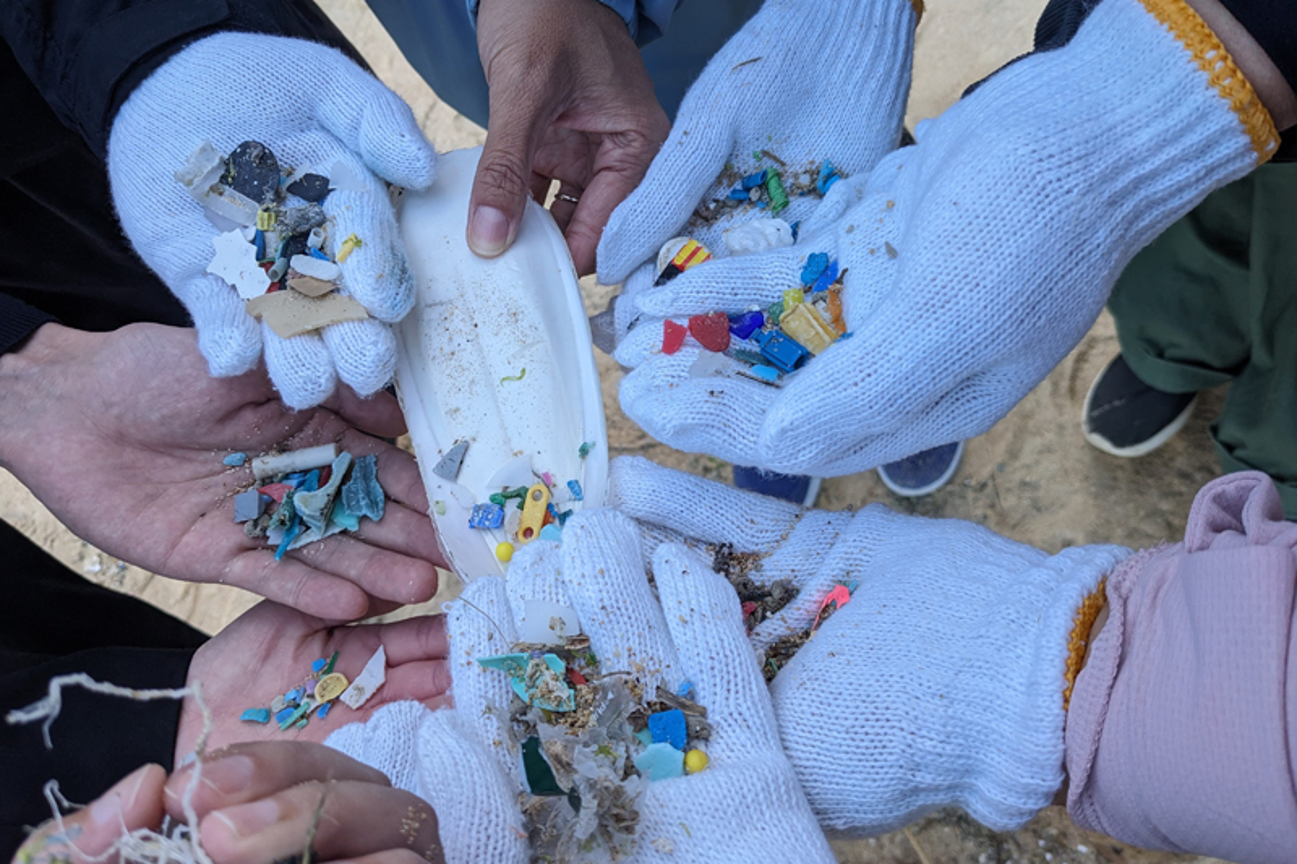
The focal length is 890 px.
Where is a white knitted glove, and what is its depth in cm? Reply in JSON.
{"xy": [900, 647], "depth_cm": 33.5}
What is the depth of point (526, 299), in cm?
42.7
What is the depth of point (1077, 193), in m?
0.328
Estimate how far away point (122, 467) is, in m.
0.453
